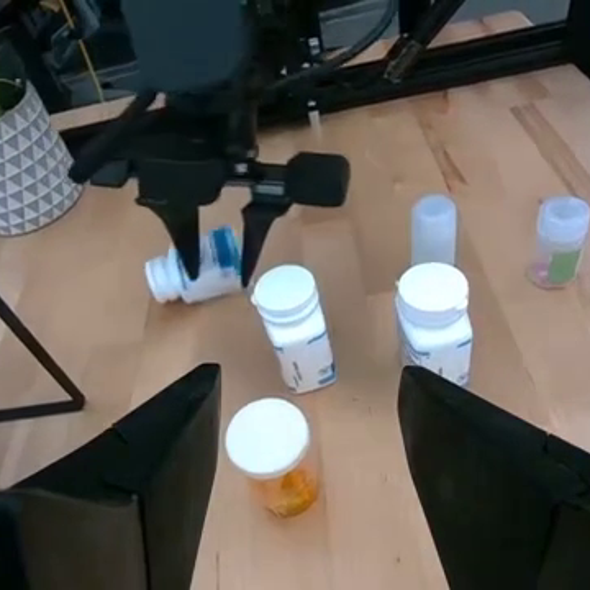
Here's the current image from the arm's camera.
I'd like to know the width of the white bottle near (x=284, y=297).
~36 millimetres.
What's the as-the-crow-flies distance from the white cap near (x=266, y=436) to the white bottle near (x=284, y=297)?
~87 millimetres.
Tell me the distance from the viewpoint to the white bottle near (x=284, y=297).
~328 millimetres.
